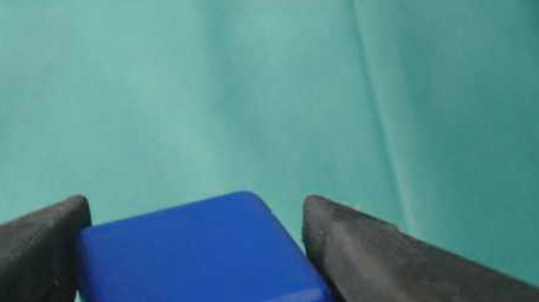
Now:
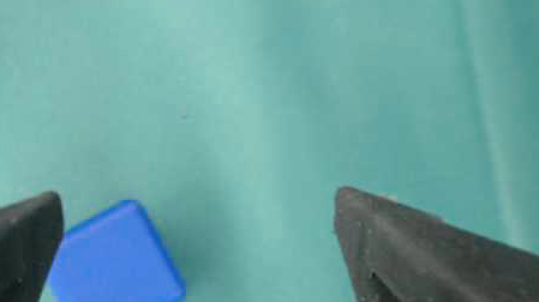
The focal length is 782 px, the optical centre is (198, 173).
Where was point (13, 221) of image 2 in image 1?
on the gripper
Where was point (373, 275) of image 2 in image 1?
on the gripper
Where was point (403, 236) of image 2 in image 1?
on the gripper
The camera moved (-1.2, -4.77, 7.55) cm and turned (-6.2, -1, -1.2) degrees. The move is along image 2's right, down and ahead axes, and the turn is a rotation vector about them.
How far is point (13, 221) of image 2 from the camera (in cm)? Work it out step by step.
In image 1: it moves with the camera, so can't triangulate
Depth by eye ≈ 13.1 cm
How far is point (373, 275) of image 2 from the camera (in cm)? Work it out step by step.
In image 1: it moves with the camera, so can't triangulate
Depth by eye ≈ 13.2 cm
